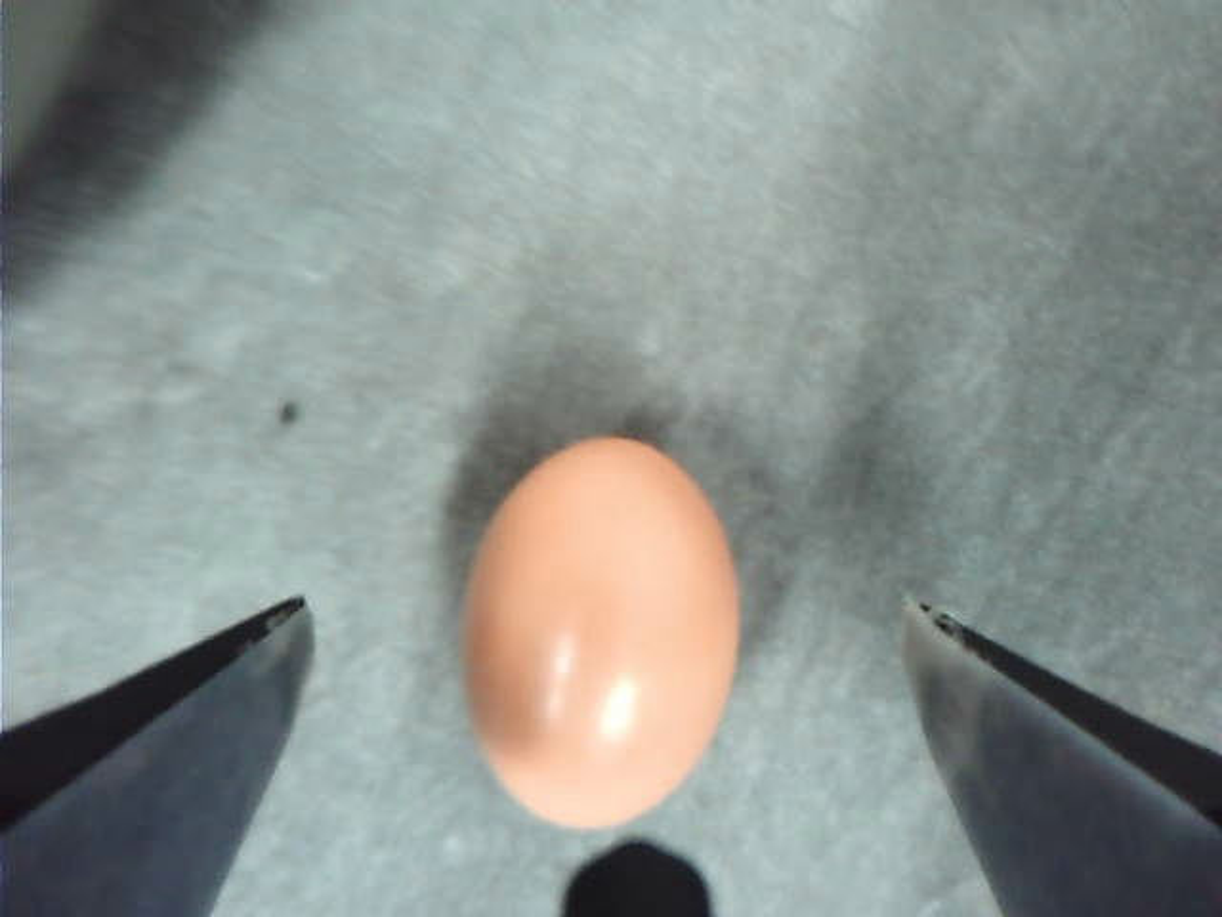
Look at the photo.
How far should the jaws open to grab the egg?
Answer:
4.2 cm
